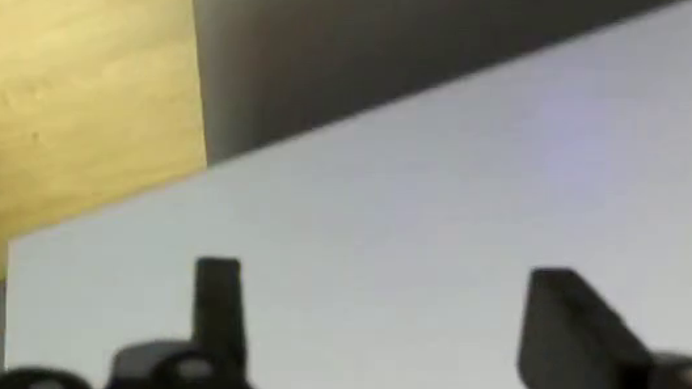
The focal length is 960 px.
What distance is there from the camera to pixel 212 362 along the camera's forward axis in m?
0.13

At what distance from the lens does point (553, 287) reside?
16.9 centimetres

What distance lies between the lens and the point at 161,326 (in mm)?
576

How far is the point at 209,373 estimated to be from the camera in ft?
0.43
